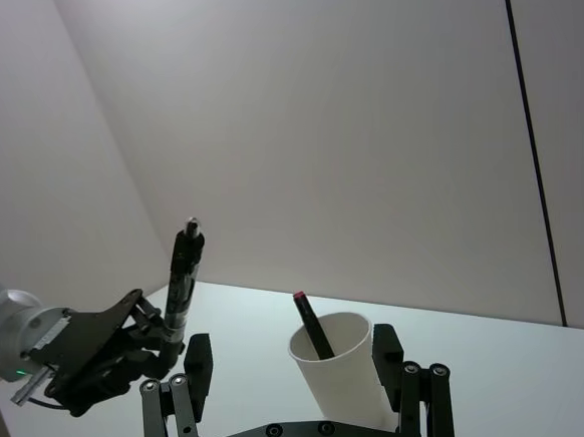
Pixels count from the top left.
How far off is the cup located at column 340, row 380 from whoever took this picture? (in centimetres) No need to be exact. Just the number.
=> 41
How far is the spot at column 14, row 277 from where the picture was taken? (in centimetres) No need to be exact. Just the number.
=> 82
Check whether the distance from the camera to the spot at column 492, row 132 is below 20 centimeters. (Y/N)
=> N
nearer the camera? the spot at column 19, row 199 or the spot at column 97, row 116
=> spot at column 19, row 199
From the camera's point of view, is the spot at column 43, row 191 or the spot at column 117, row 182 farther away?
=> spot at column 117, row 182
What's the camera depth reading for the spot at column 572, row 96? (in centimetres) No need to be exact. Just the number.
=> 43
